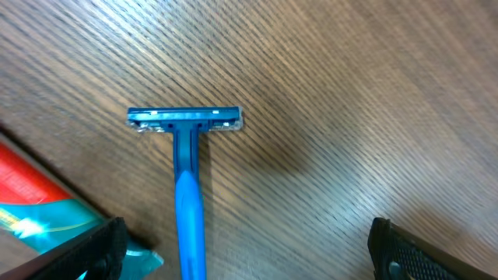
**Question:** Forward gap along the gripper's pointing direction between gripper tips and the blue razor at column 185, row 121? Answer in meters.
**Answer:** About 0.016 m.

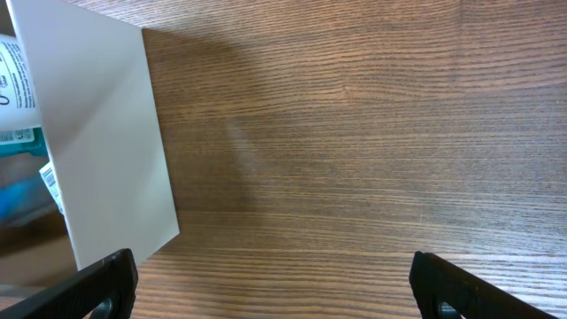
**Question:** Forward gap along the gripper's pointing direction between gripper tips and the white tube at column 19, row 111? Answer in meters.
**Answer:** About 0.083 m.

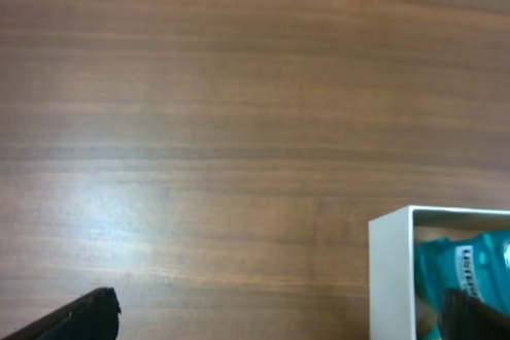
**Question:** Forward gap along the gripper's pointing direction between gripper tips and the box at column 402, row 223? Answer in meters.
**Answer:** About 0.172 m.

